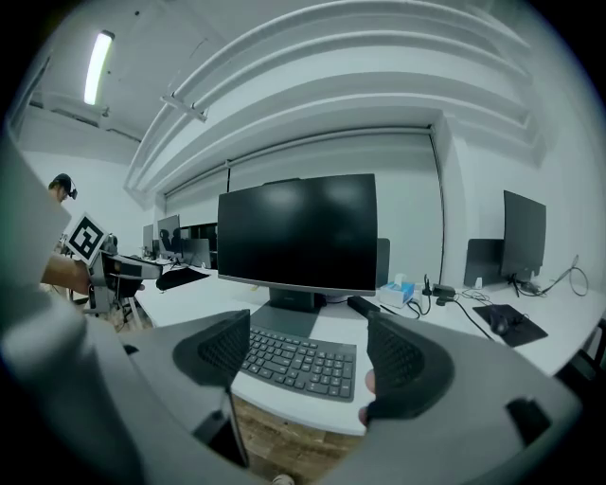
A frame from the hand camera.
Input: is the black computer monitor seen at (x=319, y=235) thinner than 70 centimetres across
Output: yes
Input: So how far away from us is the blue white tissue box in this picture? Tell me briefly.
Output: Its depth is about 46.4 centimetres.
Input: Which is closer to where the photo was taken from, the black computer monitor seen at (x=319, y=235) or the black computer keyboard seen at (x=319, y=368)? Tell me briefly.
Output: The black computer keyboard is closer.
